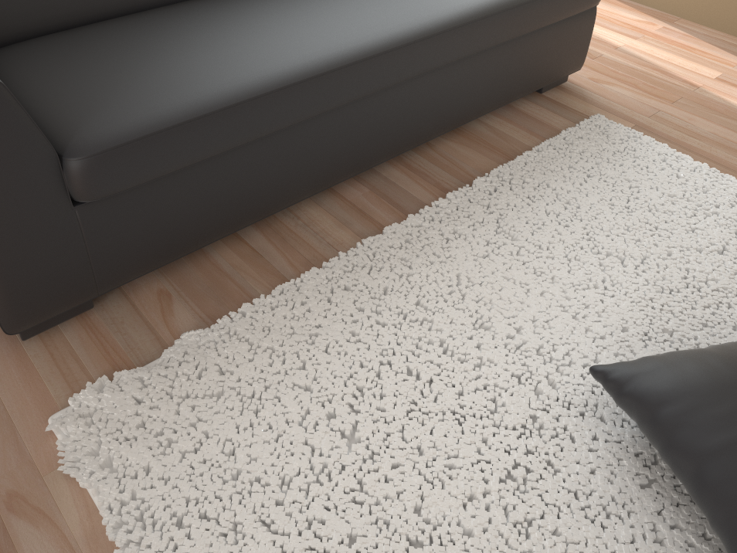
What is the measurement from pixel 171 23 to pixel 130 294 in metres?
0.74

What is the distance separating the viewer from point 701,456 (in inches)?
49.0

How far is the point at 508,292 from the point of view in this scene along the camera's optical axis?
174 cm

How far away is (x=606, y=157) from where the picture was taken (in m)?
2.20

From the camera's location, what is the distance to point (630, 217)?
1.97 metres

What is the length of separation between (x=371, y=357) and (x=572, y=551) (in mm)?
549

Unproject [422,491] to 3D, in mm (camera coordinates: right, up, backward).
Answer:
(101, -400, -1339)

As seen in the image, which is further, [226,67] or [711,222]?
[711,222]

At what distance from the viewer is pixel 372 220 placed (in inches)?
77.6

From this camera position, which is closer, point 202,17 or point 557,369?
point 557,369

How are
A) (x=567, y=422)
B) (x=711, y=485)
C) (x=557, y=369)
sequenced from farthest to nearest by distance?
(x=557, y=369)
(x=567, y=422)
(x=711, y=485)

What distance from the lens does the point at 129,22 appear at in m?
1.79

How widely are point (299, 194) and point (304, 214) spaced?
3.7 inches

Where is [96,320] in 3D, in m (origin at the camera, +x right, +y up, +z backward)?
(-0.65, -0.10, -1.66)

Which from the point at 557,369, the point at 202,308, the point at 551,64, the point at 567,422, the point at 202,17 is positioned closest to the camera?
the point at 567,422

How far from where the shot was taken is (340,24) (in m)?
1.84

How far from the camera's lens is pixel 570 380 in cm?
154

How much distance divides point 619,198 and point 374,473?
3.89 feet

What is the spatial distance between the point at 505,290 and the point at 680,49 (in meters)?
1.89

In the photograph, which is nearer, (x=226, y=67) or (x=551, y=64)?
(x=226, y=67)

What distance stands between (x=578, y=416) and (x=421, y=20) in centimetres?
115

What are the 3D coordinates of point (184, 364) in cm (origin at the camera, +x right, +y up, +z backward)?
(-40, -19, -153)

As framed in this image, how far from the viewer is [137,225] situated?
1580mm
